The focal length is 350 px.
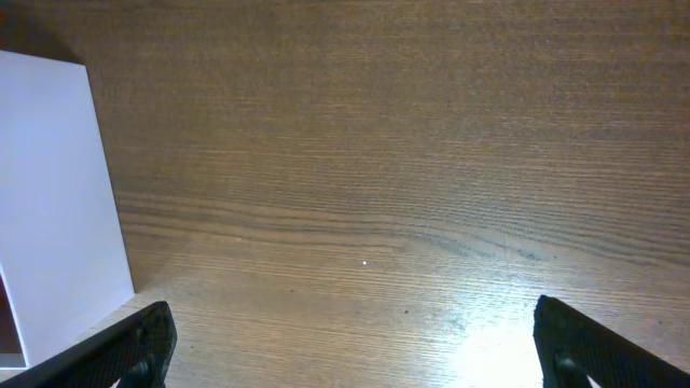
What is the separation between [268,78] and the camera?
9.70 inches

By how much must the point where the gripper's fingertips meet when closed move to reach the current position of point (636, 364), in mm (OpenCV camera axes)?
(53, -4, -32)

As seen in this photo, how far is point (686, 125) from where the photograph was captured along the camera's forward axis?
0.714 ft

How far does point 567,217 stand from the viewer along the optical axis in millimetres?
238

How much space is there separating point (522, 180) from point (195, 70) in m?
0.243

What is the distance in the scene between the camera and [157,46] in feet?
0.829

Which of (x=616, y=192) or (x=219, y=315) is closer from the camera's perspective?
(x=616, y=192)

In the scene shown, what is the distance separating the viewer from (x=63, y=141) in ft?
0.778

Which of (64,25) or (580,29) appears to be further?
(64,25)

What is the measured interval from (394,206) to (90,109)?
238 mm

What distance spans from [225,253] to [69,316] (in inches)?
4.28

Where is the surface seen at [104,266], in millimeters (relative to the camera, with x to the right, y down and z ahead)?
(-184, 57, 268)

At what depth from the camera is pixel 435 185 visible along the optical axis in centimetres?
24.6

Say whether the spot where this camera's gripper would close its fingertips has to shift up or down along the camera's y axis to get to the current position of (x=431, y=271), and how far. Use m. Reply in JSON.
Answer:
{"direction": "down", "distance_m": 0.023}

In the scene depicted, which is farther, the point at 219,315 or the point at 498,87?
the point at 219,315

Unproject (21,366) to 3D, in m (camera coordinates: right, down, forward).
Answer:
(-0.195, 0.106, 0.212)

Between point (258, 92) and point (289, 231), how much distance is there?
0.343 feet

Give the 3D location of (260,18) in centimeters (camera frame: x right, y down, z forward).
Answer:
(-5.6, -12.0, 23.9)

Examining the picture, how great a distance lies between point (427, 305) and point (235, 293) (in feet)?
0.502

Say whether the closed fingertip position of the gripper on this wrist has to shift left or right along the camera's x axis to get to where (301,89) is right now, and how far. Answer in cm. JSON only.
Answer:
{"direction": "left", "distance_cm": 2.8}

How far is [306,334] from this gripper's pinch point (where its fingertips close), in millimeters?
207

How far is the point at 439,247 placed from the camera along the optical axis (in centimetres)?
25.4

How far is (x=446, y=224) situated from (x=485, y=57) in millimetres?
115

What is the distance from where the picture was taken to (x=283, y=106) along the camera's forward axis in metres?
0.249

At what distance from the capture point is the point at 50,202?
0.743ft
